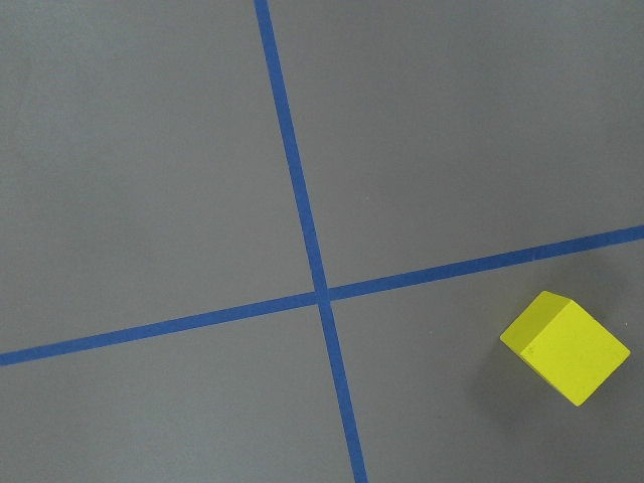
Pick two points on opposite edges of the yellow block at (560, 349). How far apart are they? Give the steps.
Actual size: about 4.9 cm
Edge pixels: (539, 373), (591, 316)
Size in pixels = sqrt((591 - 539)^2 + (373 - 316)^2) = 77 px
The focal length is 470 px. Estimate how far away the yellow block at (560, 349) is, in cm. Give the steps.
Distance from the camera = focal length * actual size / size in pixels = 470 * 4.9 / 77 = 29.9 cm
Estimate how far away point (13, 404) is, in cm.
38.2
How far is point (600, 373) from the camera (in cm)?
29.8
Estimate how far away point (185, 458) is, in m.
0.373
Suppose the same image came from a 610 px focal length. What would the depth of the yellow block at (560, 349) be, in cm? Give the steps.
Distance from the camera = focal length * actual size / size in pixels = 610 * 4.9 / 77 = 38.8 cm
